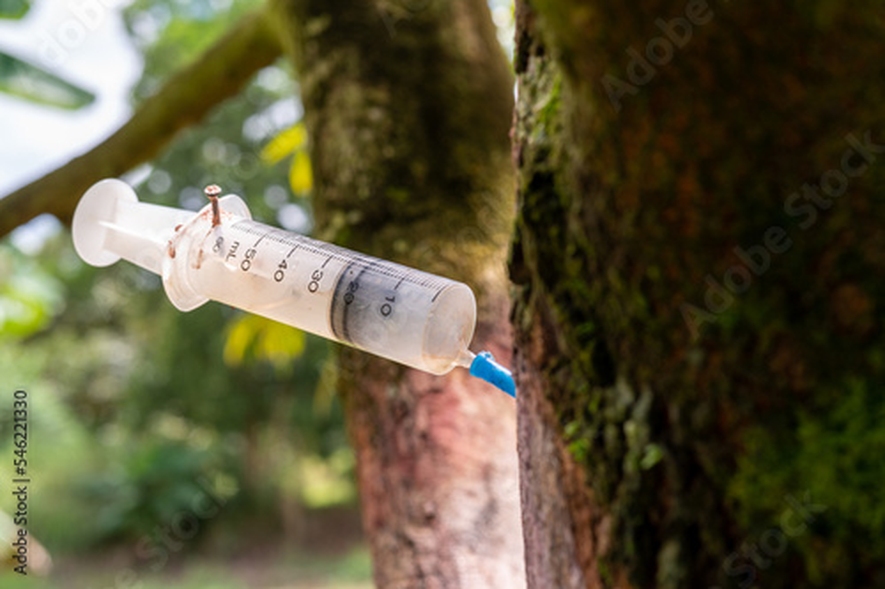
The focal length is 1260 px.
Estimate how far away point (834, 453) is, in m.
0.280
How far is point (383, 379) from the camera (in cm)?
49.3
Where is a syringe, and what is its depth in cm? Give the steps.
Pixel: (285, 280)
Edge pixels: (76, 209), (508, 372)
Apparent size = √((508 − 76)² + (372 − 209)²) = 462 px
Actual size ≈ 16.0 cm
Depth = focal length × actual size / apparent size = 1260 × 16.0 / 462 = 43.6 cm
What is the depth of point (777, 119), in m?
0.282
